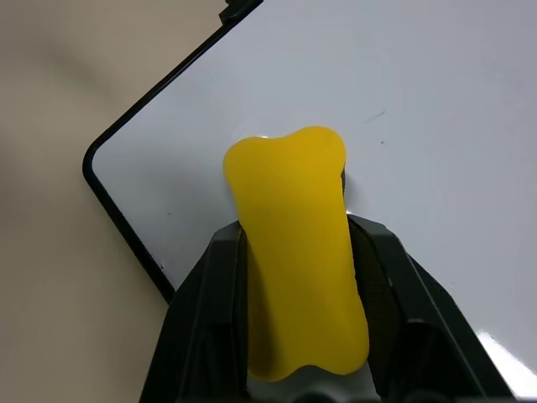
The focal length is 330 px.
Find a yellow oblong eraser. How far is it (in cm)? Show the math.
Position in the image: (306, 316)
Endpoints: (281, 138), (309, 364)
Span in the image = sqrt((309 - 281)**2 + (364 - 138)**2) = 228 px
Actual span ~ 6.0 cm
Distance from the camera = focal length * actual span / span in the image = 330 * 6.0 / 228 = 8.7 cm
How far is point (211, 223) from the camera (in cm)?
10.6
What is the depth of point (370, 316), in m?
0.076
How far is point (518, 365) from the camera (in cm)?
8.2
